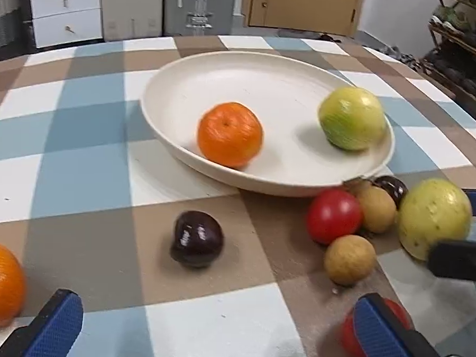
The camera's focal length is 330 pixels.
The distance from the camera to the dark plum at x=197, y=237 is 16.7 cm.
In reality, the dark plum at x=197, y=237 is 2.7 cm wide.
